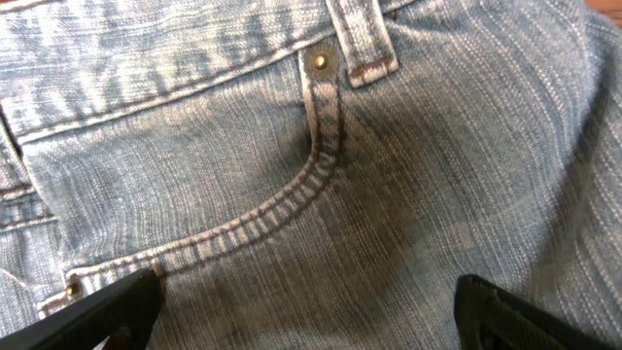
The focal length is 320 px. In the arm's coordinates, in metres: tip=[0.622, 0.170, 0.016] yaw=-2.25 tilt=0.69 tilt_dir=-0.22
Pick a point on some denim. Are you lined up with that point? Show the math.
Denim: at (321, 185)
Where the gripper would land, going straight down: (322, 280)
Gap right in the image ≈ 0.000 m
Gap up in the image ≈ 0.032 m
Image right, in the arm's axes = (cos(yaw), sin(yaw)) = (cos(-2.25), sin(-2.25)) = (-0.628, -0.778)
Image up, in the arm's axes = (-sin(yaw), cos(yaw)) = (0.778, -0.628)
Move = gap right × image right + gap up × image up = 0.000 × (-0.628, -0.778) + 0.032 × (0.778, -0.628) = (0.025, -0.020) m
Goal = tip + move = (0.622, 0.170) + (0.025, -0.020) = (0.647, 0.150) m
Distance to move = √(0.025² + (-0.020)²) = 0.032 m
Lined up (within 0.02 m)? 0.032 ≥ 0.02, so no
